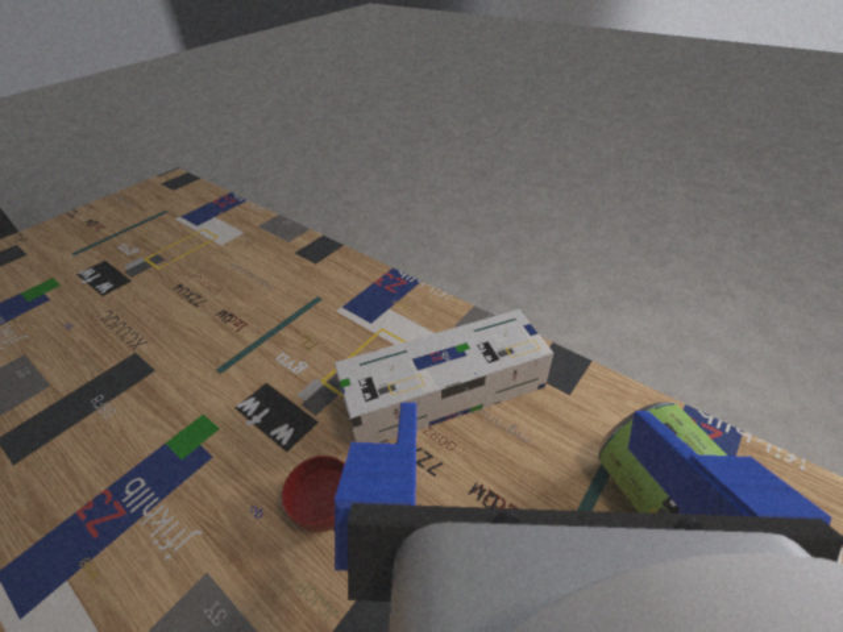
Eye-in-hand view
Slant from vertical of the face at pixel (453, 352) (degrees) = 90
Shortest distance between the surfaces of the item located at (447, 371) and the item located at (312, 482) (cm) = 2.0
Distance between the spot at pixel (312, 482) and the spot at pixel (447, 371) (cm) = 12.9
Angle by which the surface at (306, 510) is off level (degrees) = 0
